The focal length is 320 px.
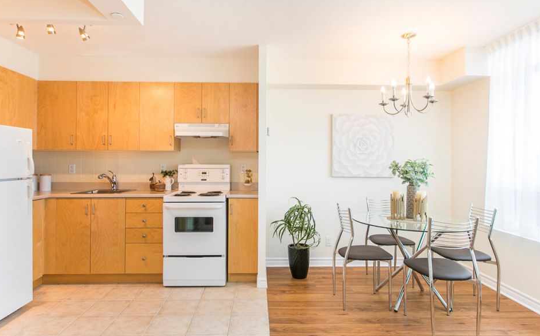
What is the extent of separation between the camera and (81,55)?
12.3ft

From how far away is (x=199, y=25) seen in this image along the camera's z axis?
2925 millimetres

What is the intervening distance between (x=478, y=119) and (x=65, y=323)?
4454 millimetres

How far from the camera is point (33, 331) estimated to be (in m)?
2.48

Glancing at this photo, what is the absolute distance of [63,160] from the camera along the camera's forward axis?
12.9ft

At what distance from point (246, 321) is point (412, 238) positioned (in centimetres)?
251

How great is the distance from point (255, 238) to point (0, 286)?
2167mm

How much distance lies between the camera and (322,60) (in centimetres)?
383

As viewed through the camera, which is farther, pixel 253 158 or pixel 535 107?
pixel 253 158

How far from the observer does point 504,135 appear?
316cm

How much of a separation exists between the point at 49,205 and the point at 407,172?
3.54 m

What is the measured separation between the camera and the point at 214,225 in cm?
334

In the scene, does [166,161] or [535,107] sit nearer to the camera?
[535,107]

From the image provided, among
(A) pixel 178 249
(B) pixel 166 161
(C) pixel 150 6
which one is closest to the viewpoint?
(C) pixel 150 6

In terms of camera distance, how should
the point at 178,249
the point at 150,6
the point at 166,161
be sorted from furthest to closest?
the point at 166,161
the point at 178,249
the point at 150,6

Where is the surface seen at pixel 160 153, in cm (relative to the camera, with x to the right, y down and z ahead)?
(-137, -18, 403)

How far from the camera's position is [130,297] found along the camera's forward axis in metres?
3.12

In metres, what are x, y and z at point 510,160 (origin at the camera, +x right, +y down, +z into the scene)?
(2.28, -0.08, 3.09)

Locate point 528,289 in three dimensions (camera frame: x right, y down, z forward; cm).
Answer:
(231, 108, 294)

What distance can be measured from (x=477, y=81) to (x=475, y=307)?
2353 millimetres

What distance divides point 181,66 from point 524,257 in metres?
4.03

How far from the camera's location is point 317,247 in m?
4.08
